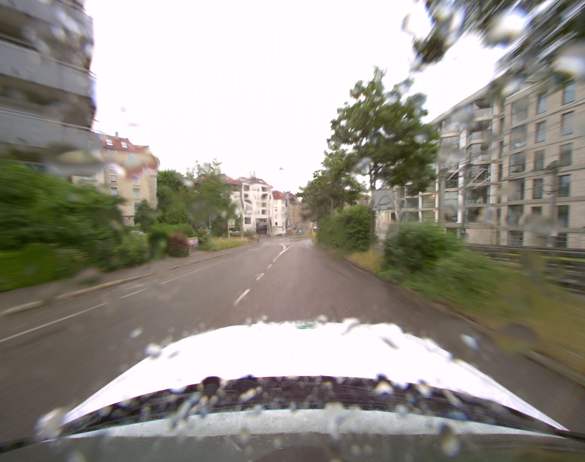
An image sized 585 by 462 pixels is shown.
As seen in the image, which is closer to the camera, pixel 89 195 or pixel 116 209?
pixel 89 195

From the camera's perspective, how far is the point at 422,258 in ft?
22.1

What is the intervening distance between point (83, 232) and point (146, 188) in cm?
5740

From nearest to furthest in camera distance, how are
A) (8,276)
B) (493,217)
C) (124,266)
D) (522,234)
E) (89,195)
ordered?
(8,276), (89,195), (124,266), (522,234), (493,217)

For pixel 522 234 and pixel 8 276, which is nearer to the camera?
pixel 8 276

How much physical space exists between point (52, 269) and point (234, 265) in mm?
7046

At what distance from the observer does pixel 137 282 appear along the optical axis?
8.77m

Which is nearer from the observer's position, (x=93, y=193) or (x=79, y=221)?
(x=79, y=221)

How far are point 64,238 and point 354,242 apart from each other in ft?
44.4

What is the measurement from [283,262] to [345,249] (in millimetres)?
4076

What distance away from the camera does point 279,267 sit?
11.6 meters

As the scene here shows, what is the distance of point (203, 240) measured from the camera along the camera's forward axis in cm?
2229

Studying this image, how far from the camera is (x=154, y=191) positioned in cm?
6220

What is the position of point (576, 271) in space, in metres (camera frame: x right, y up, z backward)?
(6.62, -0.93, -5.40)

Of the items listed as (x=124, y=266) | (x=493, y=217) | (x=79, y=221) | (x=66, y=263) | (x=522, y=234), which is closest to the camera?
(x=66, y=263)

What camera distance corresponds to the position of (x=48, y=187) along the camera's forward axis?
861 centimetres

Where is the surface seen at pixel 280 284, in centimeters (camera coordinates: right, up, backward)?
(-37, -169, -753)

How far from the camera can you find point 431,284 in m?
5.46

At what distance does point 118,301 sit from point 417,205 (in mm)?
54142

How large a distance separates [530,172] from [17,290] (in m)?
38.5

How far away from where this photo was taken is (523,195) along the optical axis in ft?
89.7

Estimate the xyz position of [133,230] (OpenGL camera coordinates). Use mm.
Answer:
(-7938, 19, -11917)

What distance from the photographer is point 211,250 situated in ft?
73.1
